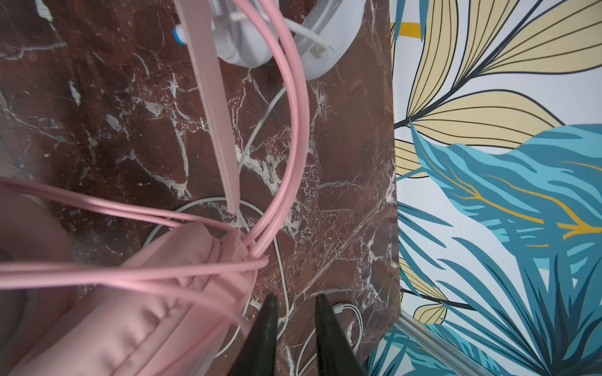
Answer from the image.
From the camera's point of view, which is nearer: the spot at pixel x=445, y=282 or the spot at pixel x=238, y=264?

the spot at pixel x=238, y=264

How far apart, point to point, are the spot at pixel x=445, y=282 and the spot at pixel x=458, y=44? Measure in millimeters.

448 mm

I want to know how far the spot at pixel x=292, y=234 is from the camera. Measure in millimeters.

309 mm

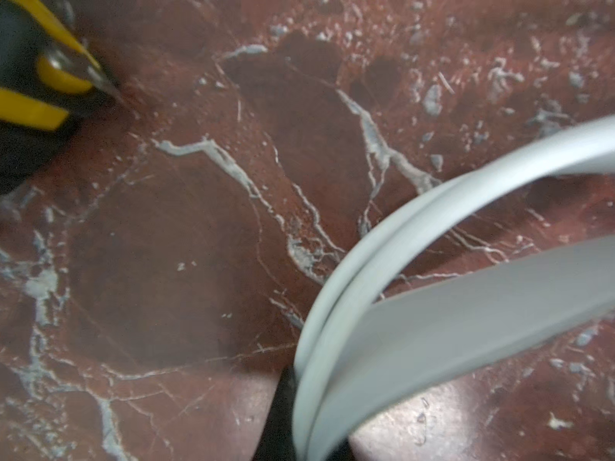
How far apart, point to point, are the spot at pixel x=102, y=295 and the spot at pixel x=206, y=259? Measure in millimeters.

43 mm

I want to know how far the spot at pixel x=231, y=216 is from the camera. Measure in millimeters.

93 mm

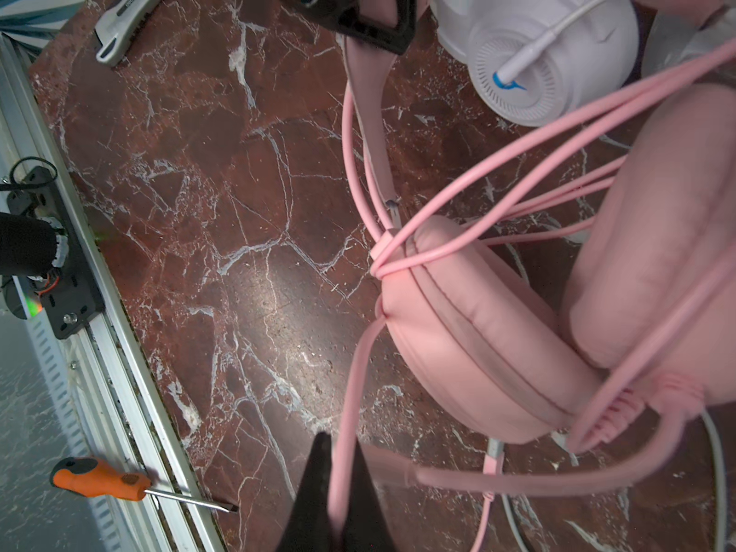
How far apart, point to point, are the spot at pixel x=238, y=68 and the spot at pixel x=376, y=34? Measure in millimeters.

217 mm

I want to know how far the spot at pixel x=182, y=106 is from the camera. Measure in millimeters.

316 mm

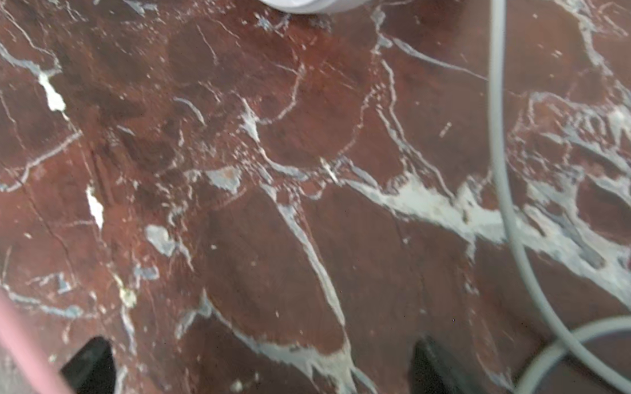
How far apart, point to point, are the spot at pixel x=294, y=260 and the spot at pixel x=583, y=260? Measure in millimeters.

107 mm

I want to know how far the spot at pixel x=583, y=260 is from the camera. Measure in millimeters.

164 mm

